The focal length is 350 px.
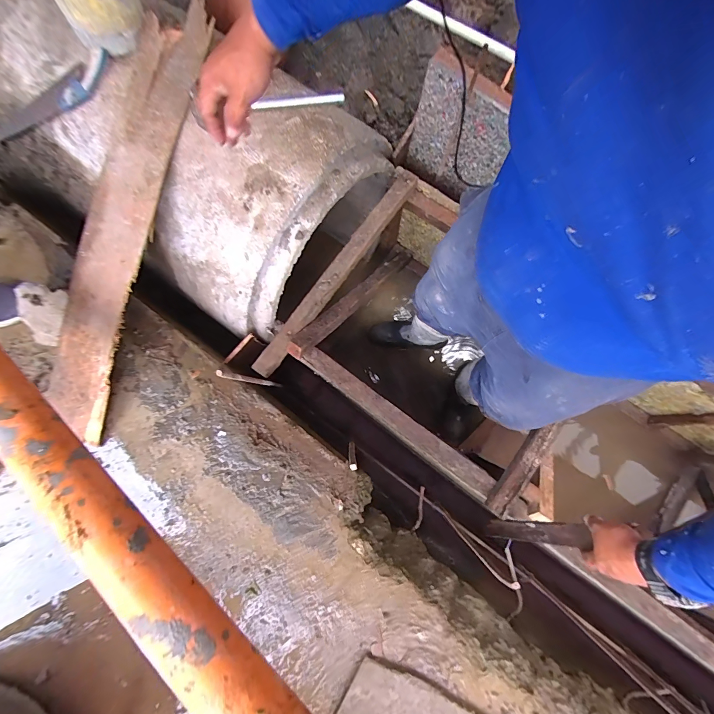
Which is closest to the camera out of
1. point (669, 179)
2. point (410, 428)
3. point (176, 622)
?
point (669, 179)

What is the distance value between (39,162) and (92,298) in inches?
17.17

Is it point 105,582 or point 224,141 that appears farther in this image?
point 224,141

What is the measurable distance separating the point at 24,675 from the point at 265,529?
0.54 m

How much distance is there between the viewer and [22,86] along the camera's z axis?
0.81 meters

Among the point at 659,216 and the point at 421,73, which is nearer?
the point at 659,216

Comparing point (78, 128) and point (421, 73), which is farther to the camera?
point (421, 73)

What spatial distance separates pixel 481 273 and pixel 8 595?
1.11 meters

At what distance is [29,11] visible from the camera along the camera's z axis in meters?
0.76

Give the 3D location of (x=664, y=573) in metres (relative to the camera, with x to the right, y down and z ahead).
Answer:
(0.360, 0.253, 0.409)

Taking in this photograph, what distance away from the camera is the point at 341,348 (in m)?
1.35

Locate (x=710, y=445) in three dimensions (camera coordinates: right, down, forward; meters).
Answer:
(1.174, 0.295, 1.158)

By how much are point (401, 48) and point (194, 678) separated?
5.636 feet

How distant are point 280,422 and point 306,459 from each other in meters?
0.11

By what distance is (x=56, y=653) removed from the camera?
2.344 ft

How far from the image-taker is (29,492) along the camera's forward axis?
0.45m

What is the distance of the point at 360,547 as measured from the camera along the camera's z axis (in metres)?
0.78

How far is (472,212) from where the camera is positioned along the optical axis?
0.62 meters

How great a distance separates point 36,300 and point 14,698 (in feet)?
2.62

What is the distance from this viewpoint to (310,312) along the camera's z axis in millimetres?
909

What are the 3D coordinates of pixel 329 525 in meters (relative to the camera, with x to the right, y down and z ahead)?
(-0.061, 0.379, 0.783)

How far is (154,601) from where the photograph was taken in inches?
16.08

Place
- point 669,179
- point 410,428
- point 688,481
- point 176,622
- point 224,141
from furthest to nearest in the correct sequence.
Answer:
point 688,481 → point 410,428 → point 224,141 → point 176,622 → point 669,179
